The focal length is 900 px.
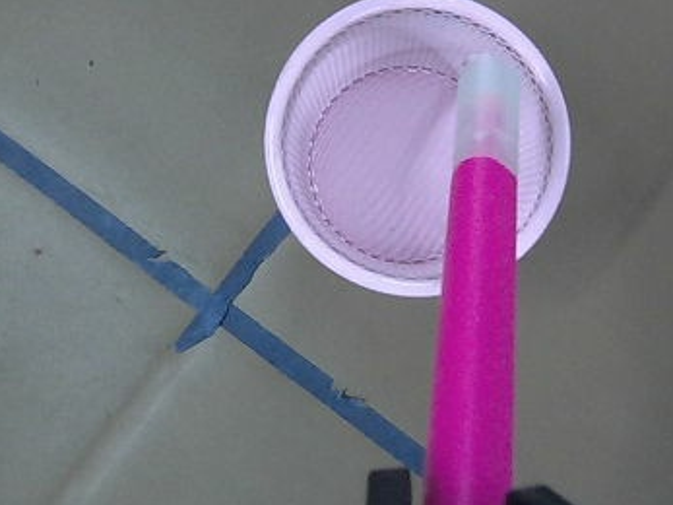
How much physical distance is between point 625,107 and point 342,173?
118 mm

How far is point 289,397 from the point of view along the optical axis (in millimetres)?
366

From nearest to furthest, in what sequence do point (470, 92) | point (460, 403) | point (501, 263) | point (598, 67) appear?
point (460, 403), point (501, 263), point (470, 92), point (598, 67)

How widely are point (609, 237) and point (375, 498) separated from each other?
23.7 centimetres

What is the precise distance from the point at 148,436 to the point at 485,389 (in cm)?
23.1

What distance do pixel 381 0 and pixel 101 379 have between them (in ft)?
0.643

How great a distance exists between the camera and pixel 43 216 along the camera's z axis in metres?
0.369

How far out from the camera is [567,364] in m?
0.360

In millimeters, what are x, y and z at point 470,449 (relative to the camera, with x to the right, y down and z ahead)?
(23, 34, 158)

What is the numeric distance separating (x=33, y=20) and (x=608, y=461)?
29.1 cm

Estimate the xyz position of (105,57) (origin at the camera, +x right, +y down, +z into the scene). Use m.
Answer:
(-0.093, -0.079, 0.367)

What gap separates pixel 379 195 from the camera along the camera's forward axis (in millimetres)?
359

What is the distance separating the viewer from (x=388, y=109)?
0.358m

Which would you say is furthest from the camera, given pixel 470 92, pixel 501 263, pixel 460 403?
pixel 470 92

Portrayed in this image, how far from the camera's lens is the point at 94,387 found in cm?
37.0

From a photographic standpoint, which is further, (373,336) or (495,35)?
(373,336)

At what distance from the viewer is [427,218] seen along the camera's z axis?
357 mm

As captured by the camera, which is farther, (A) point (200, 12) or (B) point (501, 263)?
(A) point (200, 12)

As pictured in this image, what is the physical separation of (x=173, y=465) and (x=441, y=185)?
0.504 ft

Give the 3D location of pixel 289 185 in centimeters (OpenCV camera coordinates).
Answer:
(-1.4, -2.0, 27.3)

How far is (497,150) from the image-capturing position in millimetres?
208

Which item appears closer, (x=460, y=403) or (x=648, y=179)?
(x=460, y=403)

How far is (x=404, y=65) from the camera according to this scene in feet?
1.142
